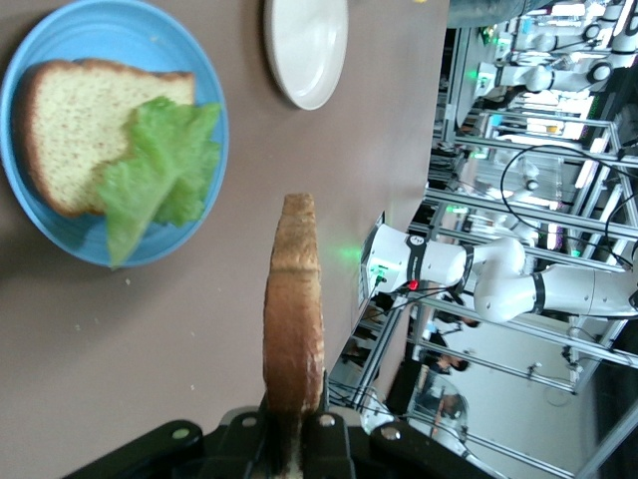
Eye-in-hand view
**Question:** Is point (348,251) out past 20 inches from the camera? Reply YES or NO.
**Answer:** YES

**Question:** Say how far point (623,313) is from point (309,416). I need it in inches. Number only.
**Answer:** 41.2

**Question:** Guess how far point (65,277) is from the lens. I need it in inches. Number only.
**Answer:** 11.7

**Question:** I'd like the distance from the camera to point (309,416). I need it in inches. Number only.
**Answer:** 4.5

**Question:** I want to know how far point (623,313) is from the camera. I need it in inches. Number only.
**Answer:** 34.8

